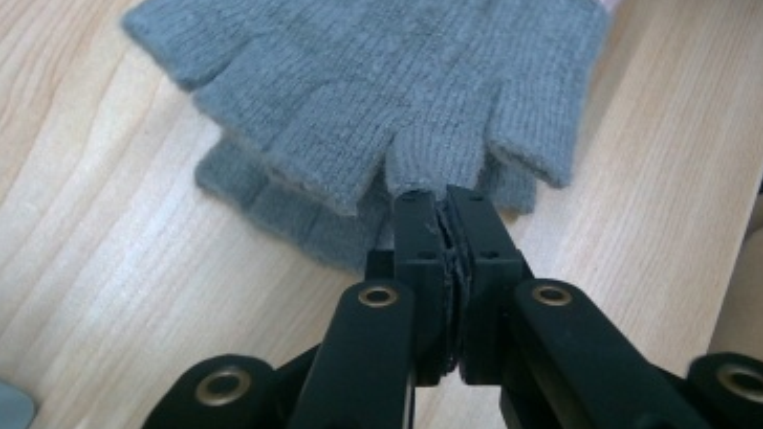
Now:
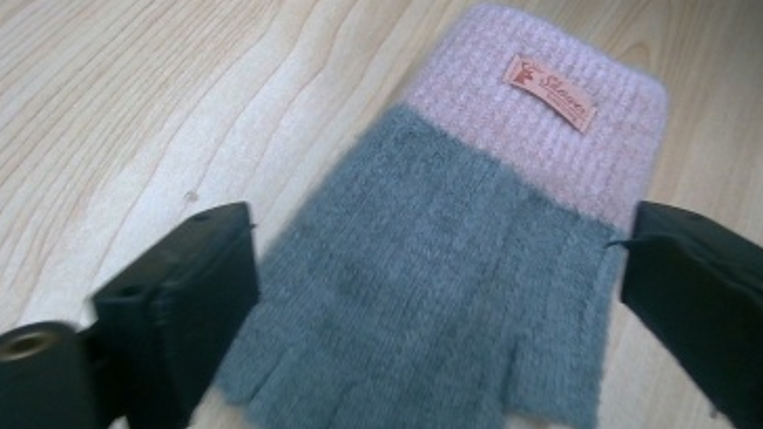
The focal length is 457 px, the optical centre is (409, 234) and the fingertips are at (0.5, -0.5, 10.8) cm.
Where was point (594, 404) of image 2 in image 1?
[568, 160]
